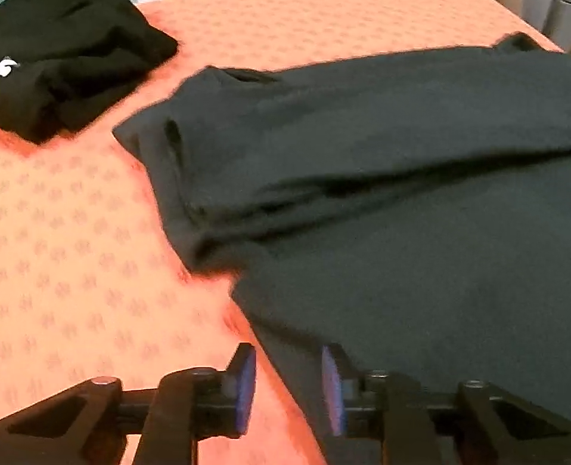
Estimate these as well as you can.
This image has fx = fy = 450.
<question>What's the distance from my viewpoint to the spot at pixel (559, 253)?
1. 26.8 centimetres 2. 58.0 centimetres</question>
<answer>1.</answer>
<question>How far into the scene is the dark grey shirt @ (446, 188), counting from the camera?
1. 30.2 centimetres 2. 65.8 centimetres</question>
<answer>1.</answer>
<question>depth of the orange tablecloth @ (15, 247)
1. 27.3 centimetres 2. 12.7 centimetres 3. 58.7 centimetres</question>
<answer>1.</answer>
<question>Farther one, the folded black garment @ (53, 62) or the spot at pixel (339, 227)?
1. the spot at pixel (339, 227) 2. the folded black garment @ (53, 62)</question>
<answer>2.</answer>
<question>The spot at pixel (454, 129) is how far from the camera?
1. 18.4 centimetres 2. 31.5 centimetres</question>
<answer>2.</answer>
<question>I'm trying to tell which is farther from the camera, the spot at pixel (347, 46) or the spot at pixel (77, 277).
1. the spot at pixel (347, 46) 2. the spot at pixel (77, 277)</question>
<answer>1.</answer>
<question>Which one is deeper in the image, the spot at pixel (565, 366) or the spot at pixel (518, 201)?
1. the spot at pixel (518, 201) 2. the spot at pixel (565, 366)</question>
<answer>1.</answer>
